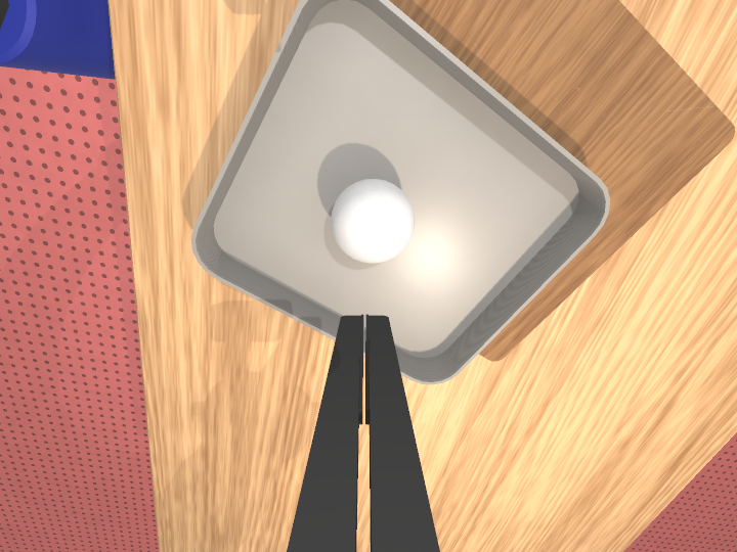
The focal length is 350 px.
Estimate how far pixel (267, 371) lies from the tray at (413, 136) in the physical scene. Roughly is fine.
262 millimeters
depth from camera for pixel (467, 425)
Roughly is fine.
393 millimeters
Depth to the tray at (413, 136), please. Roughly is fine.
257 millimeters
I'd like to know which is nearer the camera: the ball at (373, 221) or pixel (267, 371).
the ball at (373, 221)
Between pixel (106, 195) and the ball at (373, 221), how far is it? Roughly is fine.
1031 millimeters
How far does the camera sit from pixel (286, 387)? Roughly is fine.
365 millimeters
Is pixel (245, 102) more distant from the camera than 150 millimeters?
yes
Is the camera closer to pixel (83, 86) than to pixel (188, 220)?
no
